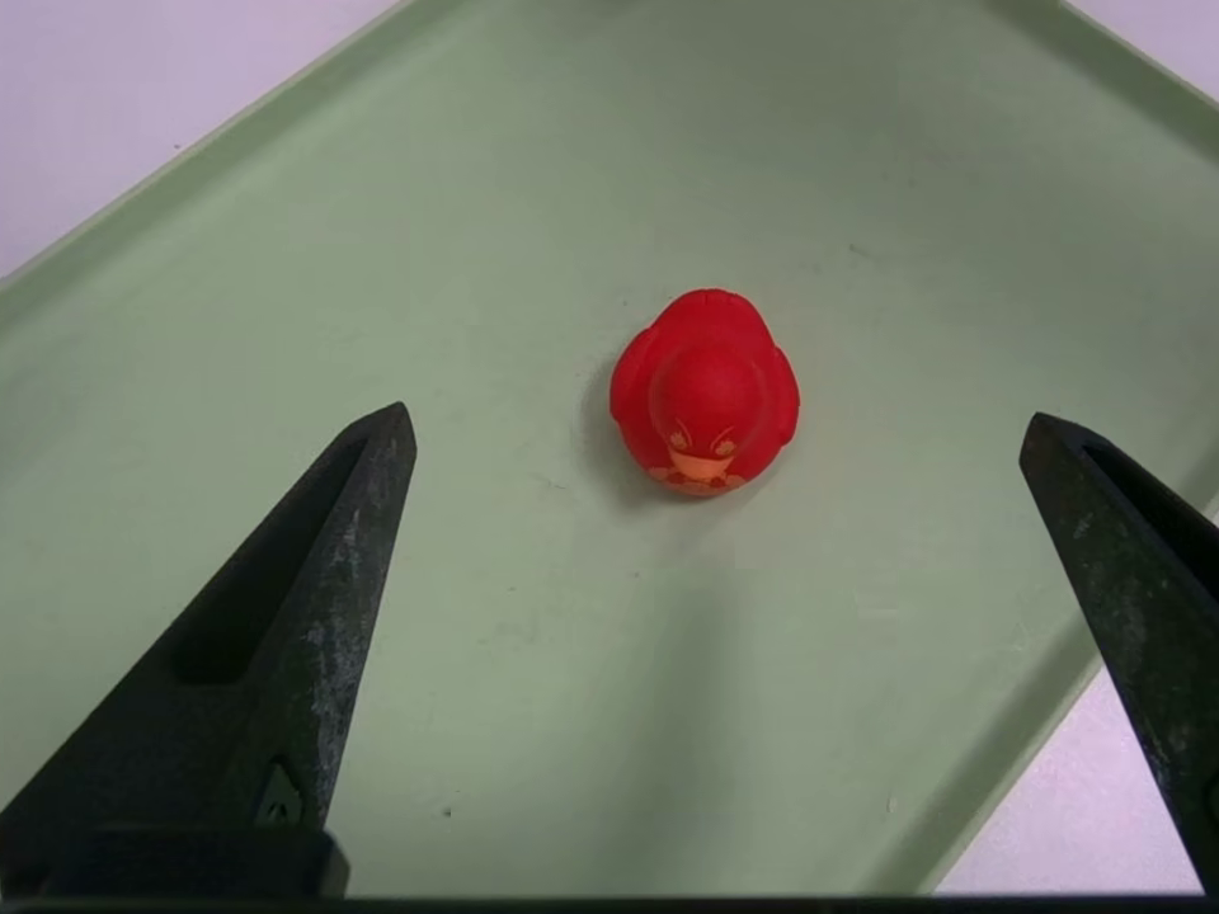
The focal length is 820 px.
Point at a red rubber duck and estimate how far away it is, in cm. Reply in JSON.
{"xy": [705, 391], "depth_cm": 17.4}
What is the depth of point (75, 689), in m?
0.19
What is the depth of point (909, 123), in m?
0.25
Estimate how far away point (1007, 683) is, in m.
0.20
